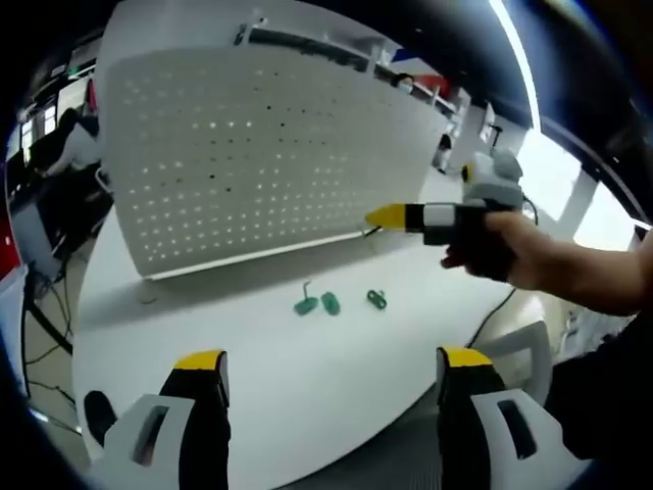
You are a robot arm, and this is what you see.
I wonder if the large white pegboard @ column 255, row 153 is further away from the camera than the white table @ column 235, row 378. yes
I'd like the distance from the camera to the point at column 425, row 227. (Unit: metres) 0.199 metres
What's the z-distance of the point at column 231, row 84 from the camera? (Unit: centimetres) 19.8 centimetres
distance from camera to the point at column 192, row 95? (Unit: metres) 0.179 metres
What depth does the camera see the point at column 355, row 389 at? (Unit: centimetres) 26.2 centimetres
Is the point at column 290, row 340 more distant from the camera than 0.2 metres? yes
